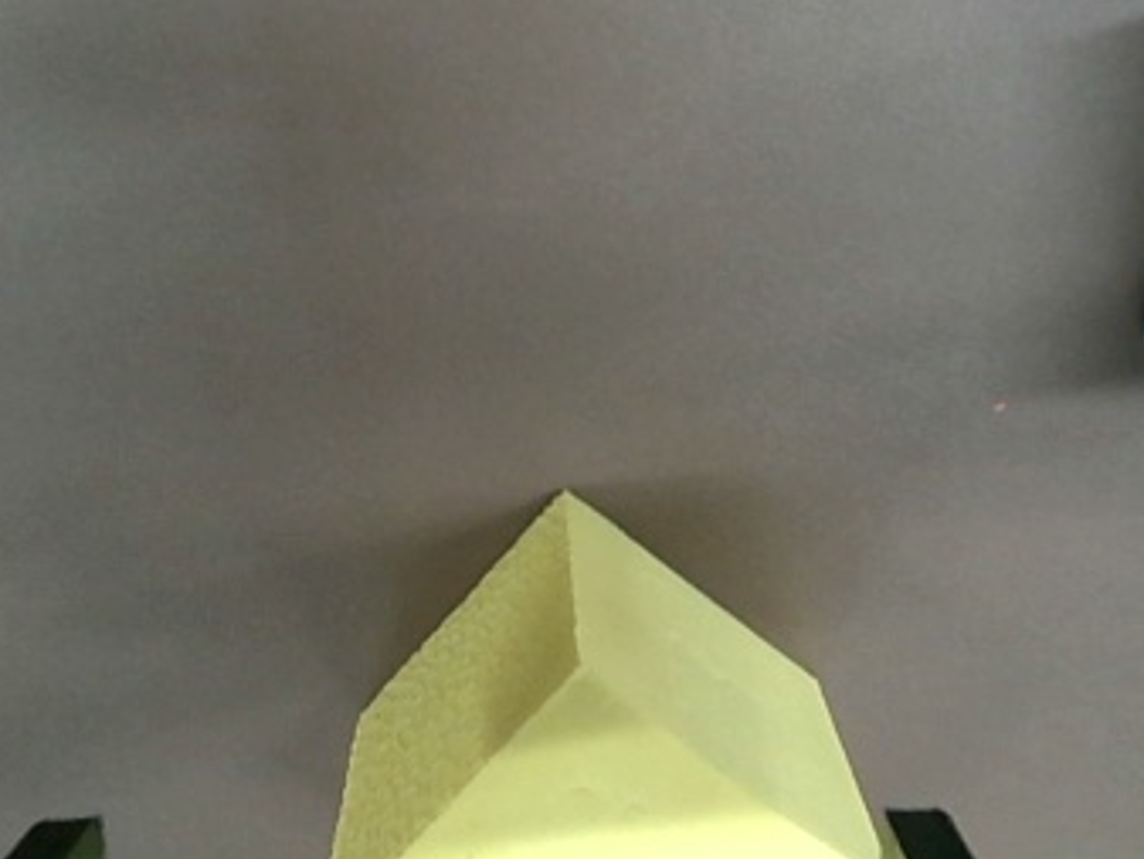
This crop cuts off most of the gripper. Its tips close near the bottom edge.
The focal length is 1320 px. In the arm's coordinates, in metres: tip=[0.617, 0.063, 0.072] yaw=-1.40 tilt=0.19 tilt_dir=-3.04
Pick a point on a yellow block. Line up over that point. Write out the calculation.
Yellow block: at (609, 843)
Spot straight below the gripper: (504, 742)
Gap right in the image ≈ 0.014 m
Gap up in the image ≈ -0.017 m
Image right, in the arm's axes = (cos(yaw), sin(yaw)) = (cos(-1.40), sin(-1.40)) = (0.170, -0.985)
Image up, in the arm's axes = (-sin(yaw), cos(yaw)) = (0.985, 0.170)
Move = gap right * image right + gap up * image up = 0.014 * (0.170, -0.985) + (-0.017) * (0.985, 0.170) = (-0.014, -0.017) m
Target = tip + move = (0.617, 0.063) + (-0.014, -0.017) = (0.603, 0.046) m
Length of the move = sqrt((-0.014)^2 + (-0.017)^2) = 0.022 m
Lined up to begin with (within 0.02 m)? 0.022 >= 0.02, so no
